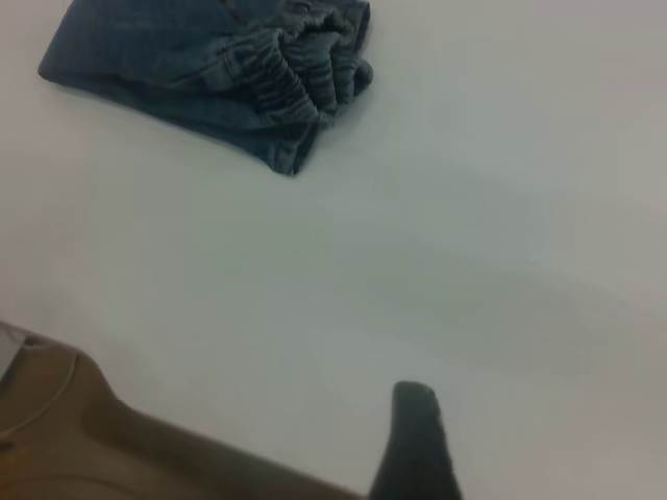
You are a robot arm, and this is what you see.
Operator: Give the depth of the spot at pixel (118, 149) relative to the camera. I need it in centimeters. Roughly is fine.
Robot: 51 cm
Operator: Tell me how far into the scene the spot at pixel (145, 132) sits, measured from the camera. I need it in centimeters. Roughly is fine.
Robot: 51 cm
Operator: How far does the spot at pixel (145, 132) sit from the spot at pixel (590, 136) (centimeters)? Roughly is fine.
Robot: 35 cm
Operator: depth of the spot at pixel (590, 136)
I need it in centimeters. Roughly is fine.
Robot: 49 cm
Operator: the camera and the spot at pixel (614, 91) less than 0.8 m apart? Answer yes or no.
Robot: Yes
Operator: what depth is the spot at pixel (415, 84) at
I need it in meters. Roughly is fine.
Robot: 0.52 m
